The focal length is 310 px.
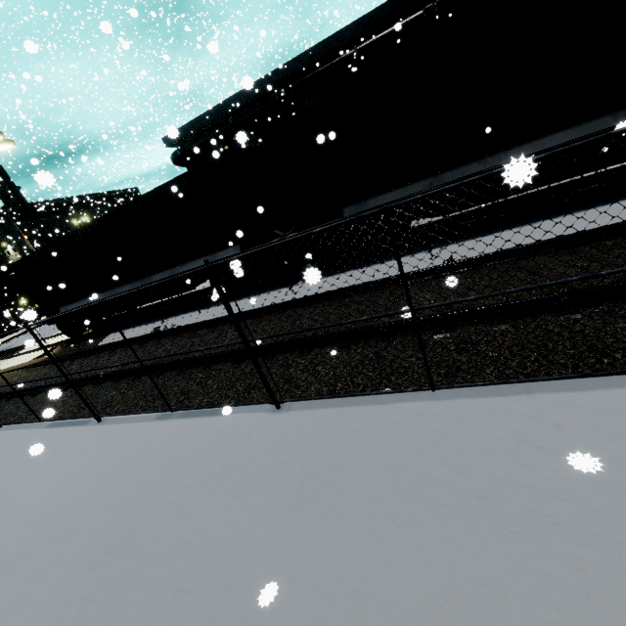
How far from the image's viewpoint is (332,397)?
13.1 feet

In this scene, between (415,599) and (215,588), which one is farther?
(215,588)

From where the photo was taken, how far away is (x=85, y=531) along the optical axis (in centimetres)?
372

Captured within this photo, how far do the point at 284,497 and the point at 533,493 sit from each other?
2304mm

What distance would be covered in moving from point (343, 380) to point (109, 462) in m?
3.73

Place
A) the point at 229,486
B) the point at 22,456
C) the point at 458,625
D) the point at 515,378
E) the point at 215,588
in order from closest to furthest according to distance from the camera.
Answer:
the point at 458,625 → the point at 215,588 → the point at 515,378 → the point at 229,486 → the point at 22,456

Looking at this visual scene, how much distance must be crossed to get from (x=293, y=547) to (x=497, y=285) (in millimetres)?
4636

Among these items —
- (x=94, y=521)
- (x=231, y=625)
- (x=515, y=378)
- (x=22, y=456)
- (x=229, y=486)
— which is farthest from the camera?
(x=22, y=456)

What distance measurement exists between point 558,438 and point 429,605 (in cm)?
173

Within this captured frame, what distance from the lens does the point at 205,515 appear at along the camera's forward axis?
131 inches

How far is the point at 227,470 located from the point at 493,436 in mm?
2870

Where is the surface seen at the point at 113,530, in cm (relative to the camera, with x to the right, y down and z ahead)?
(-235, 257, 370)

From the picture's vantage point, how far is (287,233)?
385 inches

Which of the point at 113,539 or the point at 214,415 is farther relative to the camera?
the point at 214,415

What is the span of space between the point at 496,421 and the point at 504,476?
51 centimetres

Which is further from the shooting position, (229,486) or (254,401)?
(254,401)

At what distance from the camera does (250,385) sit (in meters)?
5.07

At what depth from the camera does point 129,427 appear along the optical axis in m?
5.43

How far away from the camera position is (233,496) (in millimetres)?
3361

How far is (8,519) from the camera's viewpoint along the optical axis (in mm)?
4281

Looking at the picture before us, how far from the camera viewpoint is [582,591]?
201 cm

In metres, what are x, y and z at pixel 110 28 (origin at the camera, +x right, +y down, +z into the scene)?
(-2.85, -3.99, 4.39)

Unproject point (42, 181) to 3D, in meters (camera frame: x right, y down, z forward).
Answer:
(-1.76, -0.86, 2.04)
